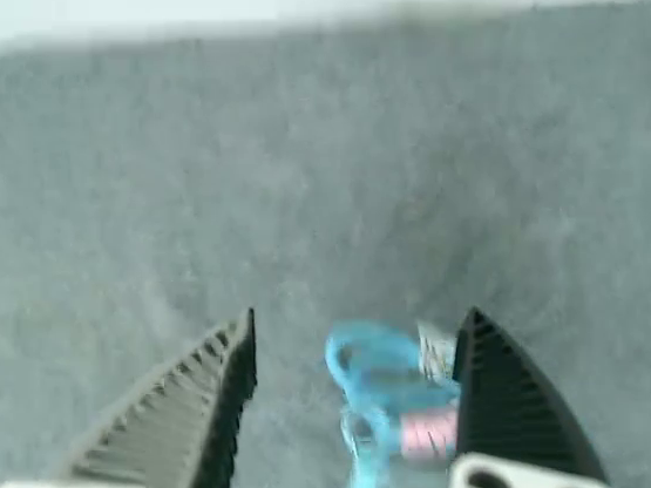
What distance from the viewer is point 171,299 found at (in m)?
0.268

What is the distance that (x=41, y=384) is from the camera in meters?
0.259

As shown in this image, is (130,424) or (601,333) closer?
(130,424)

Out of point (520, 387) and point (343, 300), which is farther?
point (343, 300)

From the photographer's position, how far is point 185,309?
0.268m

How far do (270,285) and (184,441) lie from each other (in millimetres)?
184

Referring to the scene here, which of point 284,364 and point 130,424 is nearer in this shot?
point 130,424

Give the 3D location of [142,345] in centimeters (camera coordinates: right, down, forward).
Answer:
(-9.2, 5.1, 26.5)

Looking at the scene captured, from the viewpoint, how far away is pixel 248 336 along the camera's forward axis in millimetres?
122

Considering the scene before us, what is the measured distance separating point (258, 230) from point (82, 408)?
0.123 meters

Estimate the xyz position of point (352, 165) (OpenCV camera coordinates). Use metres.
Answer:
(0.014, -0.041, 0.281)

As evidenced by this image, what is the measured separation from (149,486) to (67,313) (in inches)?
8.45

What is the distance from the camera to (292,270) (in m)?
0.269

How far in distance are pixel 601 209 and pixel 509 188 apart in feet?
0.152

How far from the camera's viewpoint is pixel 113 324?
10.42 inches

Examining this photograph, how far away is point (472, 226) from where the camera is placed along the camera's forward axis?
0.273 m

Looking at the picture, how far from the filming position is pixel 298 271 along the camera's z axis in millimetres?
269

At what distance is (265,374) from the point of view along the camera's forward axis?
26.0 cm

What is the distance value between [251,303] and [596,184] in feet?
0.609

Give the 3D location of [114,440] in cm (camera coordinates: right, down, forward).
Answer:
(-3.4, 3.2, 8.5)

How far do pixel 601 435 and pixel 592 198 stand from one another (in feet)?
0.379
